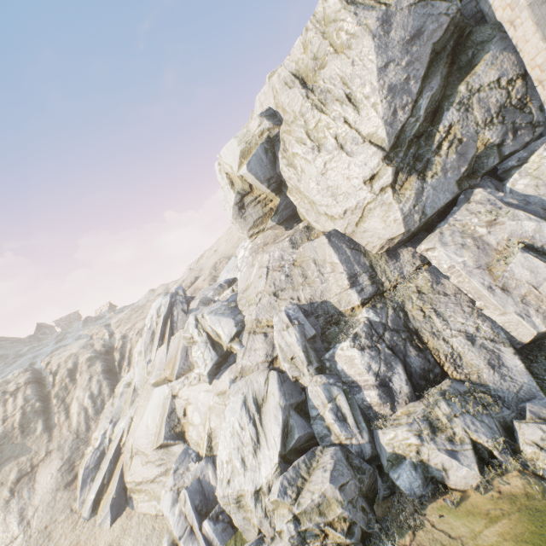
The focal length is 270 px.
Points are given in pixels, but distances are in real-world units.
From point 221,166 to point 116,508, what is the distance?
26.7 meters

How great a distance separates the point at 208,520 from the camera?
13000mm

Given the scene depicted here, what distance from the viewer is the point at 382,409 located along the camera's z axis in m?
11.9

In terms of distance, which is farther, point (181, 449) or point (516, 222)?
point (181, 449)

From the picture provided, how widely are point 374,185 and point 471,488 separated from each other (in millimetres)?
12904

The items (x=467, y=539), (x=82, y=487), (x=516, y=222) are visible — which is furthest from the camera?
(x=82, y=487)

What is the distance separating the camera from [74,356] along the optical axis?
119 feet

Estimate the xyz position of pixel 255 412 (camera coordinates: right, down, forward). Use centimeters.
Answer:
(-90, 717, 1403)

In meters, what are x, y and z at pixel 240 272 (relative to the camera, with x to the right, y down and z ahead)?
(-2.74, -0.04, 22.78)

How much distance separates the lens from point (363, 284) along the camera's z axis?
596 inches

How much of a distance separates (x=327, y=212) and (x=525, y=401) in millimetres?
12744

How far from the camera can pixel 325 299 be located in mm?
16109

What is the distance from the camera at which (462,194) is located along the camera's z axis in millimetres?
14219

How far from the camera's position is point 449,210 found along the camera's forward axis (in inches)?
582

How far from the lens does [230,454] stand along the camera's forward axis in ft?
43.7

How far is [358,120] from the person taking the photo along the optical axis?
567 inches

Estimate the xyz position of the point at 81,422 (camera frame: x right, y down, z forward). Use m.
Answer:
(-17.89, 13.99, 25.50)

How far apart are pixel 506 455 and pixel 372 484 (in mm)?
4686

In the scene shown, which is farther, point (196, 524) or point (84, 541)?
point (84, 541)

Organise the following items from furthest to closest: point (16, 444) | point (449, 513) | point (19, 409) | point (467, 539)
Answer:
point (19, 409), point (16, 444), point (449, 513), point (467, 539)

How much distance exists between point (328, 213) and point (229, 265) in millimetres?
19396

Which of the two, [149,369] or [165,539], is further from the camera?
[149,369]

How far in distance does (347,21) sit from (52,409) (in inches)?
1615
